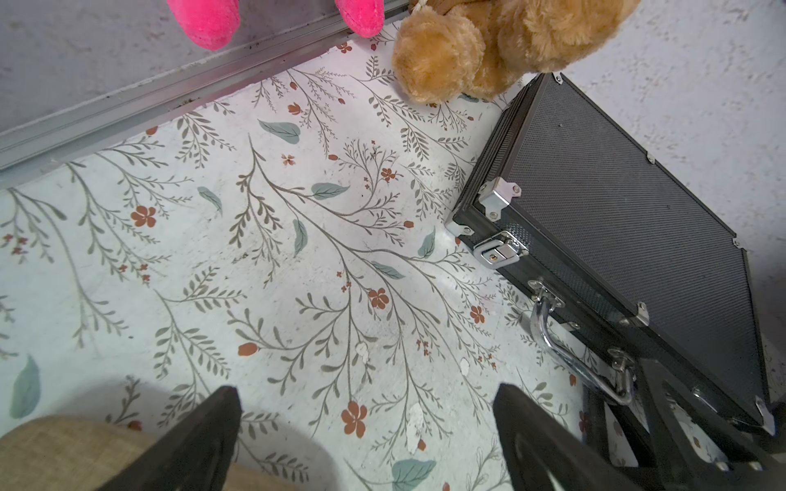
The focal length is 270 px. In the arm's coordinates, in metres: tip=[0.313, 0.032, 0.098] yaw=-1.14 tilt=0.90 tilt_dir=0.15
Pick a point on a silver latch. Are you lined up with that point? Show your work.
Silver latch: at (500, 249)
Where the gripper would land if lowered straight down: (327, 382)
Error right in the image ≈ 0.125 m
Error up in the image ≈ 0.088 m
Image right, in the arm's axes = (cos(yaw), sin(yaw)) = (cos(-1.14), sin(-1.14)) = (0.418, -0.909)
Image up, in the arm's axes = (-sin(yaw), cos(yaw)) = (0.909, 0.418)
Move = error right × image right + error up × image up = 0.125 × (0.418, -0.909) + 0.088 × (0.909, 0.418) = (0.132, -0.077) m
New position = tip + move = (0.313, 0.032) + (0.132, -0.077) = (0.445, -0.045) m
Distance to move = √(0.132² + (-0.077)²) = 0.153 m
Lined up (within 0.02 m)? 0.153 ≥ 0.02, so no
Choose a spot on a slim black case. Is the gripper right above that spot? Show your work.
Slim black case: at (623, 239)
Where the gripper would land if lowered straight down: (327, 382)
Error right in the image ≈ 0.229 m
Error up in the image ≈ 0.100 m
Image right, in the arm's axes = (cos(yaw), sin(yaw)) = (cos(-1.14), sin(-1.14)) = (0.418, -0.909)
Image up, in the arm's axes = (-sin(yaw), cos(yaw)) = (0.909, 0.418)
Move = error right × image right + error up × image up = 0.229 × (0.418, -0.909) + 0.100 × (0.909, 0.418) = (0.187, -0.166) m
New position = tip + move = (0.313, 0.032) + (0.187, -0.166) = (0.500, -0.134) m
Distance to move = √(0.187² + (-0.166)²) = 0.250 m
Lined up (within 0.02 m)? 0.250 ≥ 0.02, so no
